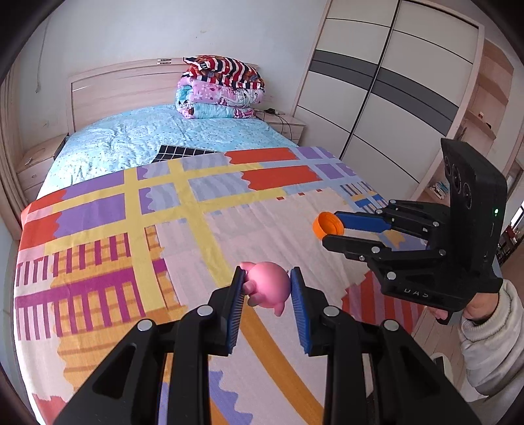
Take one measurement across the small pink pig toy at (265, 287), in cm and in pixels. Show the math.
Actual size ≈ 2.8 cm
Opposite edges: (264, 261), (266, 308)
Size in pixels = sqrt((266 - 264)^2 + (308 - 261)^2) = 47 px
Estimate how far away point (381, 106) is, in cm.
137.3
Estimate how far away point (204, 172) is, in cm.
35.0
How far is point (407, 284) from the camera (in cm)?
10.8
